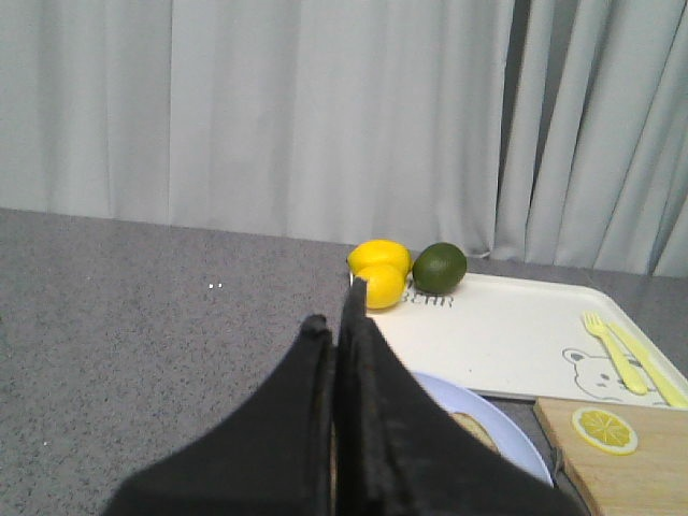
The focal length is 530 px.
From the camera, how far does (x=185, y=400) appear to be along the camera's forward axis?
49.1cm

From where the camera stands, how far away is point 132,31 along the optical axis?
0.712m

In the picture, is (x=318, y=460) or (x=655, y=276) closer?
(x=318, y=460)

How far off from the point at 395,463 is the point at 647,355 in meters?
0.697

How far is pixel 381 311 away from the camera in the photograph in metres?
0.672

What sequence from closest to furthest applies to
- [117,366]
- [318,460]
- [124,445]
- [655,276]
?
[318,460]
[124,445]
[117,366]
[655,276]

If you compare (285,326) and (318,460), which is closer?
(318,460)

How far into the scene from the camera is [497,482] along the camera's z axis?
0.198ft

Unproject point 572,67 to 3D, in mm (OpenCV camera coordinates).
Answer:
(325, -238, 758)

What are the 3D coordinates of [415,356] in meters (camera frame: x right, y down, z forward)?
(0.079, 0.138, 0.594)

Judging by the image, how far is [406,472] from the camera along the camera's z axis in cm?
6.2

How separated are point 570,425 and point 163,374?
39.1 centimetres

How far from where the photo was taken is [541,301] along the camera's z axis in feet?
2.462

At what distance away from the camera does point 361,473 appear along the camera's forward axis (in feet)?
0.241

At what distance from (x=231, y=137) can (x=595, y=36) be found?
0.537m

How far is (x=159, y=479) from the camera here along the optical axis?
5.7 cm

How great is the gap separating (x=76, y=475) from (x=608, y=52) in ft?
2.681

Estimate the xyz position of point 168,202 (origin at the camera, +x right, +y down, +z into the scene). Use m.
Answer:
(-0.275, -0.049, 0.823)

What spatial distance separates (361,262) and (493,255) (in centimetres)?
28.9

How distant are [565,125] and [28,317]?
2.471 ft

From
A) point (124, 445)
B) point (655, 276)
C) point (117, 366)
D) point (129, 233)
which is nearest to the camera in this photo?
point (124, 445)

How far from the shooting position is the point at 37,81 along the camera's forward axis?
735mm

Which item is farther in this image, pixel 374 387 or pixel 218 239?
pixel 218 239
